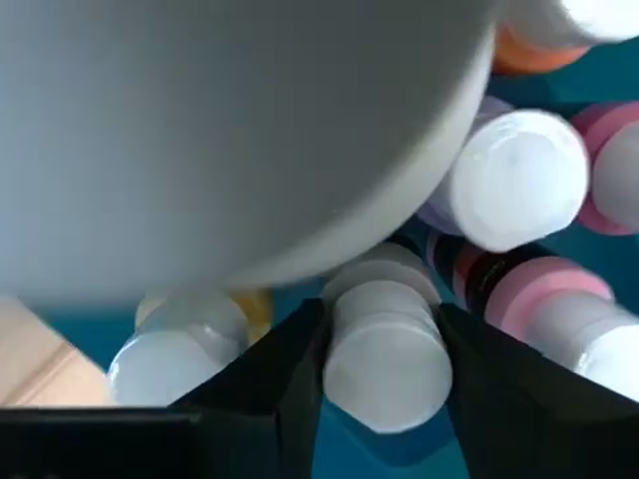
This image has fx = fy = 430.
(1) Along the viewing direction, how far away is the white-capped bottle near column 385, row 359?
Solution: 0.087m
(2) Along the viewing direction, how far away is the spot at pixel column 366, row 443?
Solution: 0.218m
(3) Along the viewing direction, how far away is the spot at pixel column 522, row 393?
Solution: 0.062m
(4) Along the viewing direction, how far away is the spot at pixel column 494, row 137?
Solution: 0.076m
